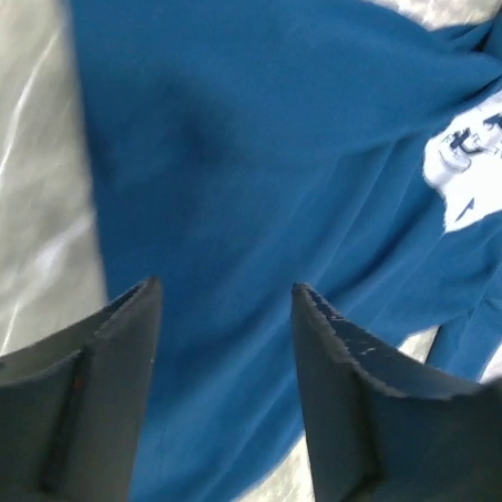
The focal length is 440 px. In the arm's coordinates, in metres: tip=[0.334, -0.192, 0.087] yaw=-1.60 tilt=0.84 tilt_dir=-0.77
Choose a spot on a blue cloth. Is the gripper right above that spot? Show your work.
Blue cloth: pixel (286, 135)
Where the gripper would land: (142, 241)
Offset right in the picture ≈ 0.082 m
Offset up in the picture ≈ 0.045 m
Picture right, in the arm's axes = (cos(yaw), sin(yaw)) = (cos(-1.60), sin(-1.60)) = (-0.029, -1.000)
Picture up, in the arm's axes = (-sin(yaw), cos(yaw)) = (1.000, -0.029)
Move = offset right * picture right + offset up * picture up = 0.082 * (-0.029, -1.000) + 0.045 * (1.000, -0.029) = (0.043, -0.083) m
Goal = tip + move = (0.334, -0.192) + (0.043, -0.083) = (0.377, -0.275) m
Distance to move = sqrt(0.043^2 + (-0.083)^2) = 0.093 m
Lined up (within 0.02 m)? 0.093 >= 0.02, so no
